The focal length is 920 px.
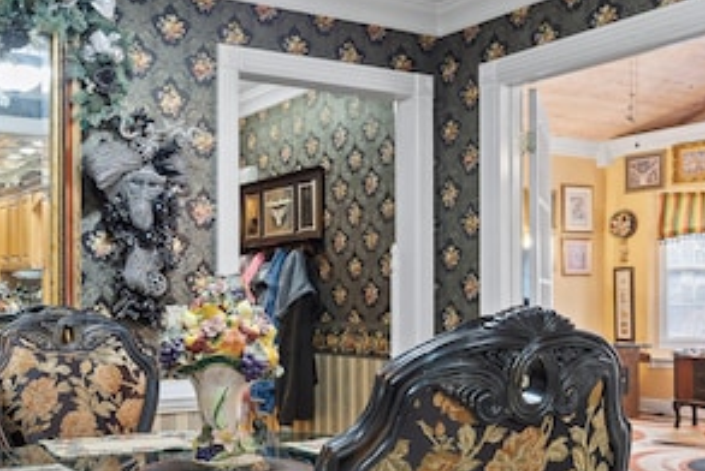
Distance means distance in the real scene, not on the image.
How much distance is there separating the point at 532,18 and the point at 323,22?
85cm

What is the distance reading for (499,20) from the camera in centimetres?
408

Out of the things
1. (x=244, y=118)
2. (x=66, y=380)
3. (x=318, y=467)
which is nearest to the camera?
(x=318, y=467)

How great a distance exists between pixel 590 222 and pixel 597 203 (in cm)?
23

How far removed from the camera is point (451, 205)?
4.21 metres

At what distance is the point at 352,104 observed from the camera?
5.14m

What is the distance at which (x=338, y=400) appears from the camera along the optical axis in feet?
17.0

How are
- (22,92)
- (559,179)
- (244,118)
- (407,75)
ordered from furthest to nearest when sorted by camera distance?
(559,179) → (244,118) → (407,75) → (22,92)

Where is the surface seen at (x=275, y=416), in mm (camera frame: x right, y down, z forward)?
(-441, 1038, 5197)

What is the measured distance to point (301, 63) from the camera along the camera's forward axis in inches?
155

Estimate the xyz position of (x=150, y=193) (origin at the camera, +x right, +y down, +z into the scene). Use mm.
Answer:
(-738, -153, 3336)

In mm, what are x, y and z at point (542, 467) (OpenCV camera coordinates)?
(256, 317, 1268)

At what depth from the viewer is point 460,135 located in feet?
13.8

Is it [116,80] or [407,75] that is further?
[407,75]

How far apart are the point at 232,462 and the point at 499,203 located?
2.31 meters

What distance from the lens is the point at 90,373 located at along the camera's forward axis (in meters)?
2.72

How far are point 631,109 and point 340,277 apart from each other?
210 inches

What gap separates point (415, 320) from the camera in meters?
4.25

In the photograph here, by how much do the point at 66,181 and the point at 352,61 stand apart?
1454 mm

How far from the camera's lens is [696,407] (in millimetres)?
8653

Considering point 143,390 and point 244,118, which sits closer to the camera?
point 143,390

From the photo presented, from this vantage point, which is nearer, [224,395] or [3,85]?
[224,395]

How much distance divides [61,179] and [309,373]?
248 cm
